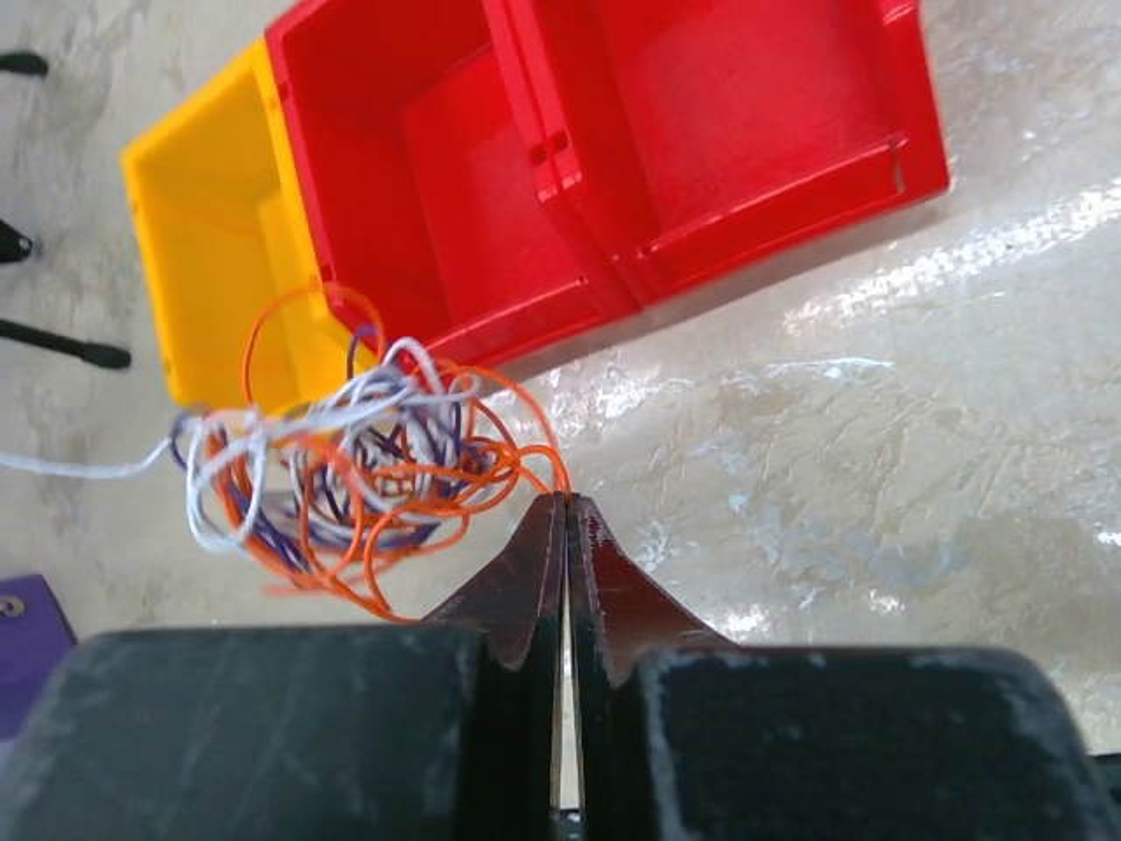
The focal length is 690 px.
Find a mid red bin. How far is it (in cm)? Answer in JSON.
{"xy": [710, 132], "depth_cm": 29.9}
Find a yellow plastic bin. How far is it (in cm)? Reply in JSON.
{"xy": [223, 237], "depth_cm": 40.0}
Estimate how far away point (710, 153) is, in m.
0.299
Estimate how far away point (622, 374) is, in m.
0.323
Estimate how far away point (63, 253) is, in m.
0.538
